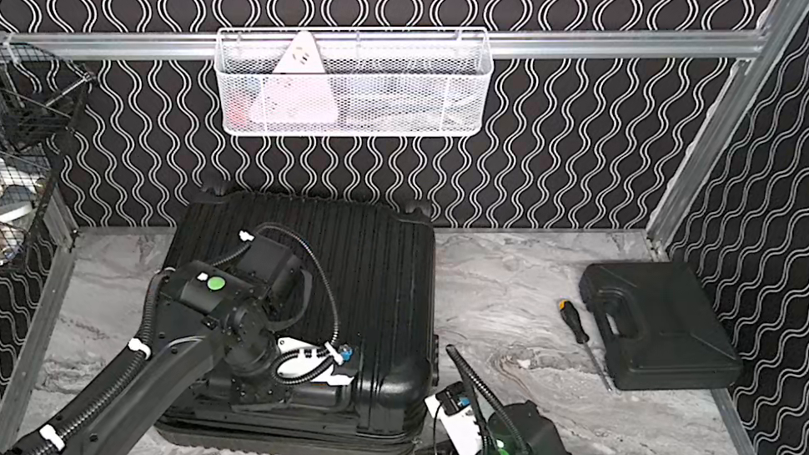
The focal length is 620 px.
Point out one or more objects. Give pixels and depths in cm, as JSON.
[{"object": "pink triangular card", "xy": [298, 92], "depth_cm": 88.5}, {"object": "black plastic tool case", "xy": [657, 324], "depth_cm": 102.0}, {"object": "black handled screwdriver", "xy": [571, 315], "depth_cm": 107.9}, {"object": "silver items in black basket", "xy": [1, 199], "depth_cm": 87.5}]
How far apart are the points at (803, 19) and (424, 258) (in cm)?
64.2
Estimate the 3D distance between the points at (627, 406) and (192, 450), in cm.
68.1
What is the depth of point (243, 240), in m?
0.656
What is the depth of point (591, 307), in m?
1.087
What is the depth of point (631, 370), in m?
0.963
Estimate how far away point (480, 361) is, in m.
1.043
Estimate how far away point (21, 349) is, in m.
1.106
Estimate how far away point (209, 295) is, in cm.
55.3
